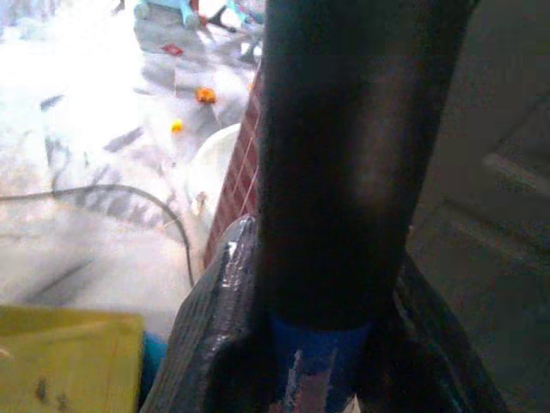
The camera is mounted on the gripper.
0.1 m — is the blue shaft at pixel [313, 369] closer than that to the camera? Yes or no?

Yes

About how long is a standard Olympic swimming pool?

50 metres

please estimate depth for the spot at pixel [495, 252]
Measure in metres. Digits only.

0.443

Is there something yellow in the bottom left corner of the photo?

Yes

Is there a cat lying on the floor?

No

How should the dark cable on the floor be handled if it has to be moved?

Lift it gently without yanking

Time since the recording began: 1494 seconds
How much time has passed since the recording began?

1494 seconds

